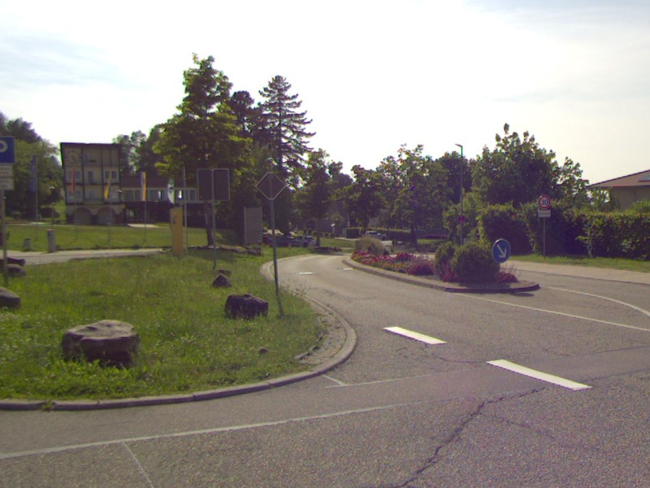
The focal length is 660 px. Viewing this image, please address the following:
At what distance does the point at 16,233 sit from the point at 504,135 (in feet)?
134

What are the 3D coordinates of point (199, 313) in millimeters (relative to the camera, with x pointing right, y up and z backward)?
(-1789, -983, -10110)

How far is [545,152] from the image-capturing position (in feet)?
146

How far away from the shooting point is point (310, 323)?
379 inches

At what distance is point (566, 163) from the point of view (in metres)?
44.0

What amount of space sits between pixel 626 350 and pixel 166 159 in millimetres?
32058

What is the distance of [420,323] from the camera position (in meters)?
10.4

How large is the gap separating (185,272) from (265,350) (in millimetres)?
10083

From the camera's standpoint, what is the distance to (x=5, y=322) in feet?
29.7

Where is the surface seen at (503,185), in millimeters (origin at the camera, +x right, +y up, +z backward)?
(12088, 3814, -43520)

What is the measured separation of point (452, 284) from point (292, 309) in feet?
23.5

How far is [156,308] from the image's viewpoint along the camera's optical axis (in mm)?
10395

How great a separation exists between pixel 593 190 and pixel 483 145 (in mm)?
20202

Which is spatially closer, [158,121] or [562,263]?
[562,263]

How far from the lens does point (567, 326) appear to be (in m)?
9.78

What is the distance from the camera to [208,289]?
539 inches

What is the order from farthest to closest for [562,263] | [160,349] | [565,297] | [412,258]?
[562,263] > [412,258] > [565,297] > [160,349]

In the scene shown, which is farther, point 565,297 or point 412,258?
point 412,258

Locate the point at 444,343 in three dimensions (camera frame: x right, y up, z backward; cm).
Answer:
(159, -127, -866)

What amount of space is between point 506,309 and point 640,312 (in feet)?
7.92

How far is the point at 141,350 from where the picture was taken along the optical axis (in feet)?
24.4

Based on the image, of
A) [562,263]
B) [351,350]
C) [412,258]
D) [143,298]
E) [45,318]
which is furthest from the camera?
[562,263]

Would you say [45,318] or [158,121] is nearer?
[45,318]
